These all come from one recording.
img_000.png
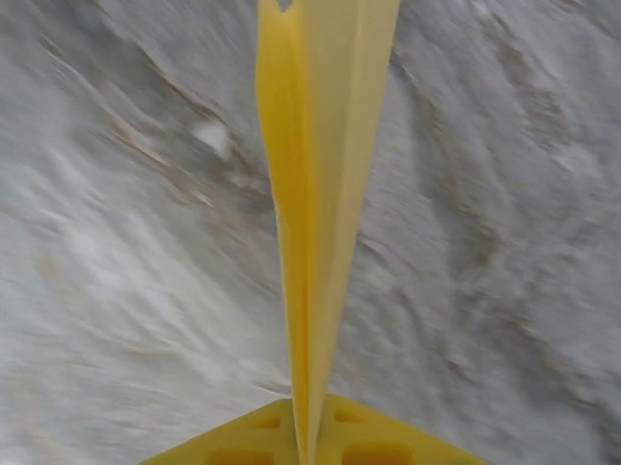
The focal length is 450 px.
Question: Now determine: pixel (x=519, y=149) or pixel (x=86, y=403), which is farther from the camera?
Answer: pixel (x=519, y=149)

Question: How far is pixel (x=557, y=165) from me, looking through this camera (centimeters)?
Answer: about 35.7 centimeters

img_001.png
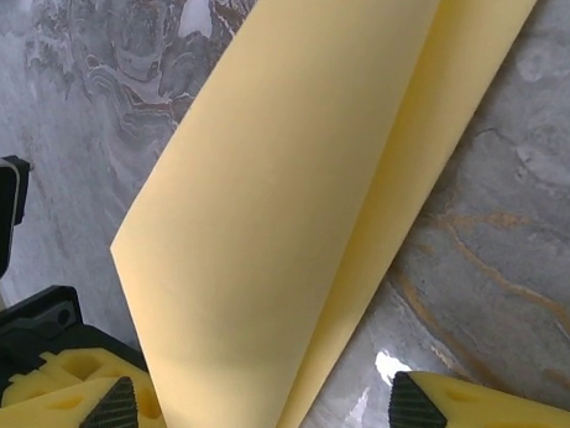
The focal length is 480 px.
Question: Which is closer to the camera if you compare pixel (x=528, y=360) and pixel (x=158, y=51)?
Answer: pixel (x=528, y=360)

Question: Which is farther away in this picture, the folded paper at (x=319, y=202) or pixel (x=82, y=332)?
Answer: pixel (x=82, y=332)

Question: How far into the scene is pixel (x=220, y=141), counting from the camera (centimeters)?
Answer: about 9.0 centimeters

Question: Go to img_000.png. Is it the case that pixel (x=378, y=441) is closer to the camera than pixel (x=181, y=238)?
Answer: yep

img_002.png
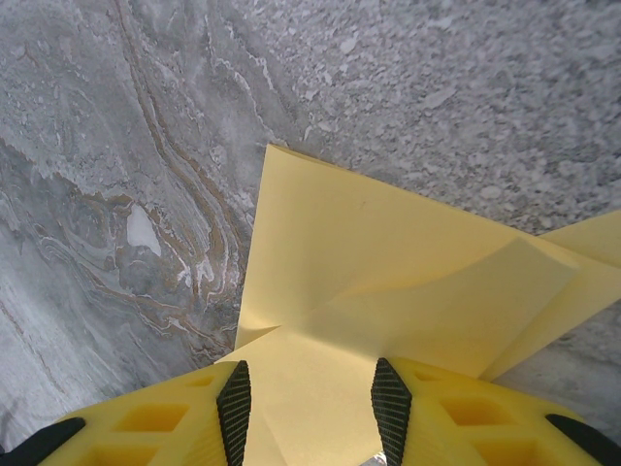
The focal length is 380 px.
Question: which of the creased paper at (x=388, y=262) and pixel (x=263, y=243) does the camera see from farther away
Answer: pixel (x=263, y=243)

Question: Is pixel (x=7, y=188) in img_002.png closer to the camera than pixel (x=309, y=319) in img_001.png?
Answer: nope

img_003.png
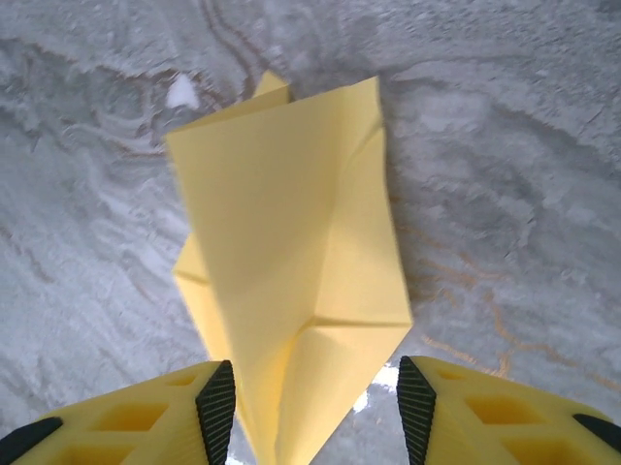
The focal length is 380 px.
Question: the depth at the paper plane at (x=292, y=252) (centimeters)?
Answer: about 15.0 centimeters

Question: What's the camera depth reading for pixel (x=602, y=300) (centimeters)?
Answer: about 12.7 centimeters

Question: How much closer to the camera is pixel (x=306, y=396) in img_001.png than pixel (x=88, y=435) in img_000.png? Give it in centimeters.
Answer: 10.1 centimeters

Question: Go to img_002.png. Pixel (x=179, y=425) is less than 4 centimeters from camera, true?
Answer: nope

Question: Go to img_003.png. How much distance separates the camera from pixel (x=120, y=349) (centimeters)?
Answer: about 23.3 centimeters

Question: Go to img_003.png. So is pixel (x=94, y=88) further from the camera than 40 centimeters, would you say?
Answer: nope

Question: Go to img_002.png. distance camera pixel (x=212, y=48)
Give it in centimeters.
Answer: about 10.2 centimeters

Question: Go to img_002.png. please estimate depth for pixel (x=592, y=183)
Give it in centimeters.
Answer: about 6.2 centimeters

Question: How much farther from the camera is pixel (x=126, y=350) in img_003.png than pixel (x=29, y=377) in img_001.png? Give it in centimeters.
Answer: 9.8 centimeters

